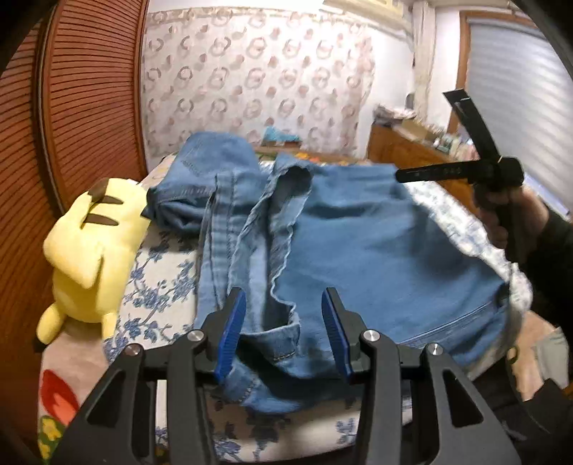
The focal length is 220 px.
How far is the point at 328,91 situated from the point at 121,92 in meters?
1.789

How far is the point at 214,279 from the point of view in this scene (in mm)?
161

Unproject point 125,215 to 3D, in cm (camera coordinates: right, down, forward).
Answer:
(-38.2, -5.3, 42.8)

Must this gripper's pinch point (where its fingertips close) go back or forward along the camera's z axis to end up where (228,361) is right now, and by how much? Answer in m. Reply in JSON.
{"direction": "back", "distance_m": 0.057}

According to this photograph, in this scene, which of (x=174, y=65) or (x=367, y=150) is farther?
(x=367, y=150)

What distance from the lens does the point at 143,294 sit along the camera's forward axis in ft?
0.585

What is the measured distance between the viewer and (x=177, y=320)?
0.166m

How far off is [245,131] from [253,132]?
80mm

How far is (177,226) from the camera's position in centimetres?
22.4

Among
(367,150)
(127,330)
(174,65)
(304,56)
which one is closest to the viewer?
(127,330)

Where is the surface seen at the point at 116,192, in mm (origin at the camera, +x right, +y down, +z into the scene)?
(-420, -112, 426)

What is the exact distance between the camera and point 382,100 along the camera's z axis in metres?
1.879

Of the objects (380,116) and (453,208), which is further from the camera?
(380,116)

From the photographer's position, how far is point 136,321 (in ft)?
0.507

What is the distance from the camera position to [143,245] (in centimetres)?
22.8

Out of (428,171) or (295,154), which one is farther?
(295,154)

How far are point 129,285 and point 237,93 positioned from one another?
2.020m

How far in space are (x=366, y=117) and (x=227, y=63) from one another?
1512 millimetres

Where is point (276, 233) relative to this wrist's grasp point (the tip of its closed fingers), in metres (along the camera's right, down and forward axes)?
(-0.007, -0.038, 0.053)

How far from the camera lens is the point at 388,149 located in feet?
6.209

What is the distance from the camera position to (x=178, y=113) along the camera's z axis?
163.4 centimetres

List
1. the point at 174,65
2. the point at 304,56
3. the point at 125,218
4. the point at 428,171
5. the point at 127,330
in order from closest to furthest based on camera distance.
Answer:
the point at 127,330 < the point at 428,171 < the point at 125,218 < the point at 174,65 < the point at 304,56

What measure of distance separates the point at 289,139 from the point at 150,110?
1.377m

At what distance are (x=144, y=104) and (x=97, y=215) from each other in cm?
184.1

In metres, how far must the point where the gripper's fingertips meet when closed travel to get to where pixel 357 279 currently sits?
0.074

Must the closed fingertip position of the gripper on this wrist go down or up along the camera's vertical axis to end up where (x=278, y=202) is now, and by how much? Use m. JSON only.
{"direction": "up", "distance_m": 0.066}

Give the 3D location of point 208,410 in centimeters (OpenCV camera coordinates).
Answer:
(-5.3, 12.1, 11.1)
